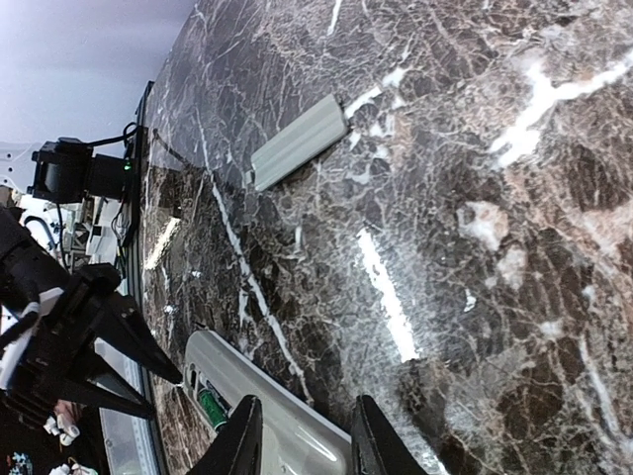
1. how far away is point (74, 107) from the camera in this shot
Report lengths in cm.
51.3 cm.
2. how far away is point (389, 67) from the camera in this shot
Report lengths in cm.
12.0 cm.
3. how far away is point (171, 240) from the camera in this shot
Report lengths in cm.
28.4 cm.
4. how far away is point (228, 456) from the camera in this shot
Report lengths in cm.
6.2 cm.
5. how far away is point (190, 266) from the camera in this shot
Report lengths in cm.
24.2 cm.
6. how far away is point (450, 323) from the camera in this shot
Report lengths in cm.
9.1 cm.
